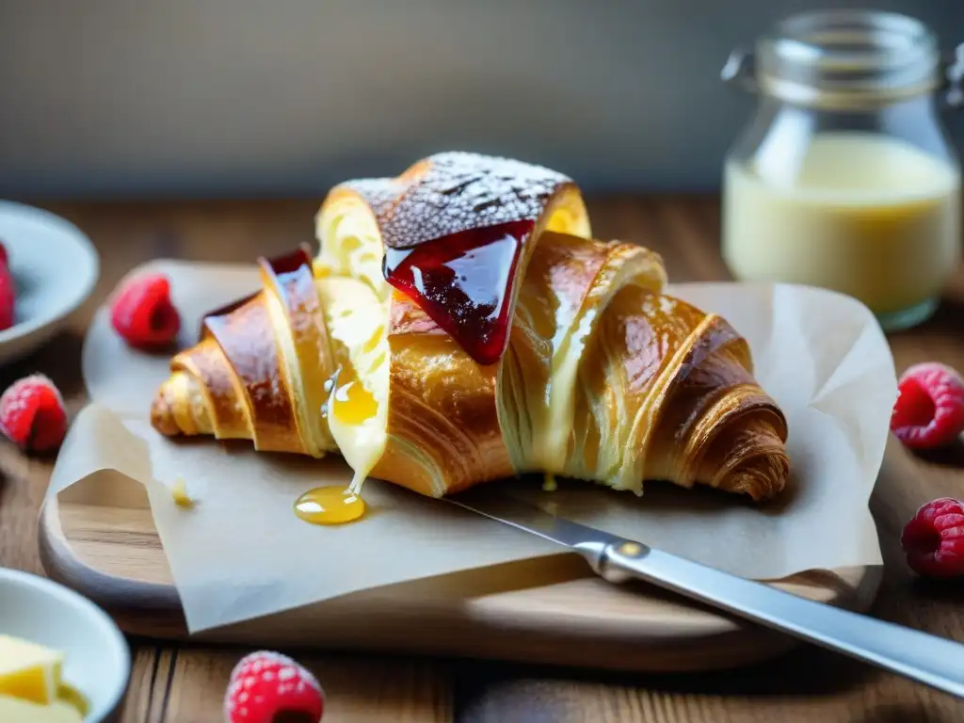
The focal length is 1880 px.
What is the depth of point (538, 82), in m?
0.645
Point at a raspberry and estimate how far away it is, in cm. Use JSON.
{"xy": [146, 313], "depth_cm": 52.9}
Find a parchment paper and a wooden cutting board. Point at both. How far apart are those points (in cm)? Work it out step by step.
Parchment paper: at (448, 538), depth ≈ 44.6 cm
Wooden cutting board: at (415, 618), depth ≈ 42.1 cm
Offset in the image plane ≈ 1.7 cm
Depth offset = 44.6 - 42.1 = 2.5 cm
Straight-line distance = √(offset in the image plane² + depth offset²) = √(1.7² + 2.5²) = 3.0 cm
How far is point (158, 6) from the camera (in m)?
0.630
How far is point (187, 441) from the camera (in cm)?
48.5
